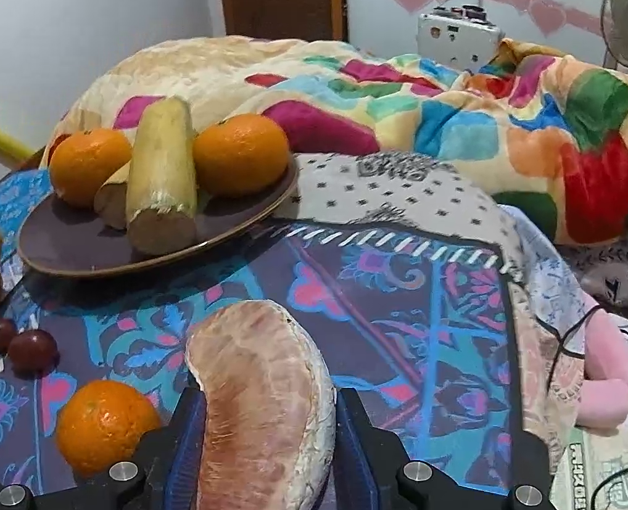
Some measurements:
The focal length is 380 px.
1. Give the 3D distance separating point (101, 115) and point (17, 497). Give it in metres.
Around 0.757 metres.
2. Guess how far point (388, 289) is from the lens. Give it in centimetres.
Around 18.0 centimetres.
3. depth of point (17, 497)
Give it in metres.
About 0.048 metres.
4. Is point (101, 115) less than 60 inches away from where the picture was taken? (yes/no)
yes
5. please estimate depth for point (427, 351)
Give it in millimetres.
Depth: 149 millimetres.
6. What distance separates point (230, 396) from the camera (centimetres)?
About 11.0 centimetres from the camera.
